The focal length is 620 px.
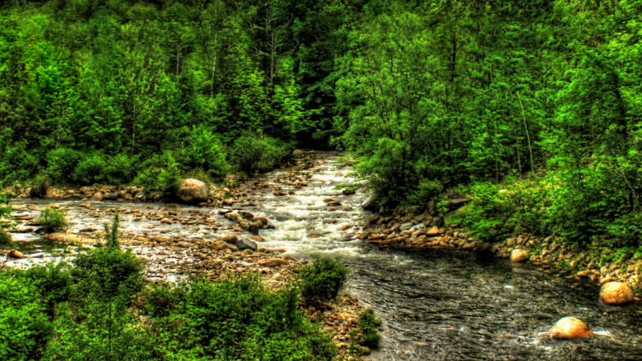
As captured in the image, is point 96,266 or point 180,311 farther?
point 96,266

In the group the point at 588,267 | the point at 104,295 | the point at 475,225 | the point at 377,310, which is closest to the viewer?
the point at 104,295

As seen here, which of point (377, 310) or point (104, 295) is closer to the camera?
point (104, 295)

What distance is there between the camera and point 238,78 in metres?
57.0

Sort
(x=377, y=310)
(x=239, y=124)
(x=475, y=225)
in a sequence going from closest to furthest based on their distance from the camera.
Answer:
(x=377, y=310) < (x=475, y=225) < (x=239, y=124)

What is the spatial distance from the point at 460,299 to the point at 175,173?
2559cm

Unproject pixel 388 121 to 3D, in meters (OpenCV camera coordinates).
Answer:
(3.41, -3.12, 31.67)

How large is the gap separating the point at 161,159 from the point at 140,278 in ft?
96.6

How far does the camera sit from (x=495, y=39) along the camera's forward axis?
3158cm

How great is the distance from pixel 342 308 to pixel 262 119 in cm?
4088

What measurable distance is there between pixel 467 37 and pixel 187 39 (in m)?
36.3

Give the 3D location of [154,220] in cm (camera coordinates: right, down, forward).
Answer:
(-844, 188, 3170)

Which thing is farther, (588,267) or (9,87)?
(9,87)

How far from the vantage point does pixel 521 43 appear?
97.6ft

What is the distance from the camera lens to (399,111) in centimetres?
3150

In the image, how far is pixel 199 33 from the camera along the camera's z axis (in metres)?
62.5

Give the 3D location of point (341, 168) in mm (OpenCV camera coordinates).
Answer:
(1513, -1151, 49184)

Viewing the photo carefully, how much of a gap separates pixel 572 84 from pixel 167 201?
84.5 feet

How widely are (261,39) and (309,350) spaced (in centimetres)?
5671

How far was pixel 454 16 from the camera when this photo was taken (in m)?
36.2

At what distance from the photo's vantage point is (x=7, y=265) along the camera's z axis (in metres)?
20.0

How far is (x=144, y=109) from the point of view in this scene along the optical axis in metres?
47.0

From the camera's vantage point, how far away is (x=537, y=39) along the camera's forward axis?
29.0 m
